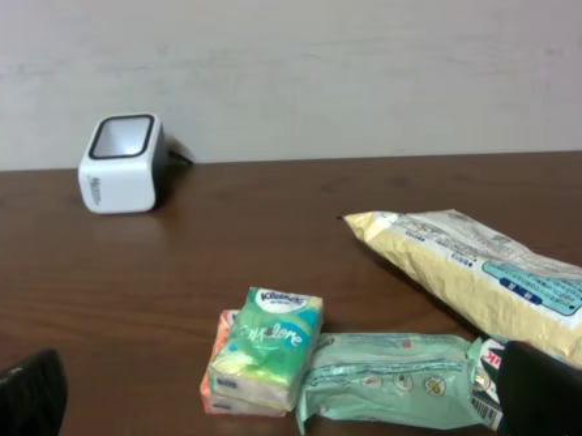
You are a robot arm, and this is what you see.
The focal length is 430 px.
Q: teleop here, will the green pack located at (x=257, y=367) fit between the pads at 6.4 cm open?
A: yes
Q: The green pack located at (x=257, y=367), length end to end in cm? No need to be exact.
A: close to 7 cm
